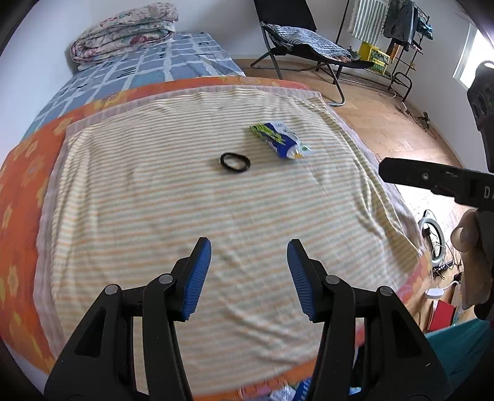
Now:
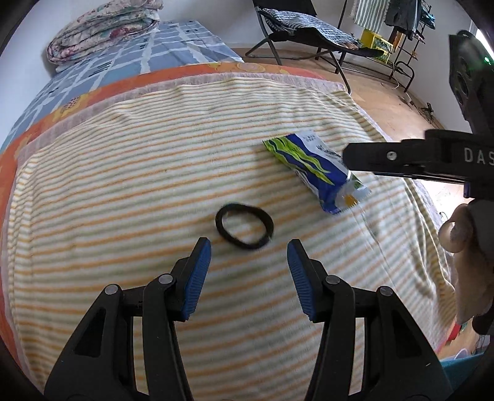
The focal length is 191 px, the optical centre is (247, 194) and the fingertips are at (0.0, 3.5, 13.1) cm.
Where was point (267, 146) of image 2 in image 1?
[252, 128]
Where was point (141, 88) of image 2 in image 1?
[172, 92]
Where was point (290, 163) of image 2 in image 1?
[263, 136]
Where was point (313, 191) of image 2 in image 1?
[275, 150]
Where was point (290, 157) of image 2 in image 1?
[264, 133]
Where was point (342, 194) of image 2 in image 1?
[292, 151]
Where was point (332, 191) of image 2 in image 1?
[285, 150]
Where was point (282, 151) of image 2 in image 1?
[260, 131]
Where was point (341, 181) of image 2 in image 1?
[291, 144]
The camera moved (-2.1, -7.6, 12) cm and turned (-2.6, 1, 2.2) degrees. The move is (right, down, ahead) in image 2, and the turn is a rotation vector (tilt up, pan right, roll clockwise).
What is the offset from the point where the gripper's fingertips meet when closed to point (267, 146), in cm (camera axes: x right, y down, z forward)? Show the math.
In image 1: (252, 128)
Lens distortion: too large to triangulate
Estimated depth ~ 17.8 cm
Right of the camera = (x - centre x) * depth / focal length = (267 - 247) * 17.8 / 191 = 1.9 cm
Down from the camera = (y - centre y) * depth / focal length = (146 - 194) * 17.8 / 191 = -4.5 cm
Offset = (right, down, depth) - fingertips = (1.9, -4.5, 17.8) - (0.0, 3.5, 13.1) = (1.9, -8.0, 4.7) cm
If I closed now, would that point be between the fingertips? no
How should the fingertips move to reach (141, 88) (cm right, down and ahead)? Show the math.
In image 1: (172, 92)
Lens distortion: too large to triangulate
Estimated depth ~ 21.5 cm
Right of the camera ~ -15.6 cm
Down from the camera ~ -15.5 cm
Offset = (right, down, depth) - fingertips = (-15.6, -15.5, 21.5) - (0.0, 3.5, 13.1) = (-15.6, -19.0, 8.4) cm
If I closed now, would that point be between the fingertips? no
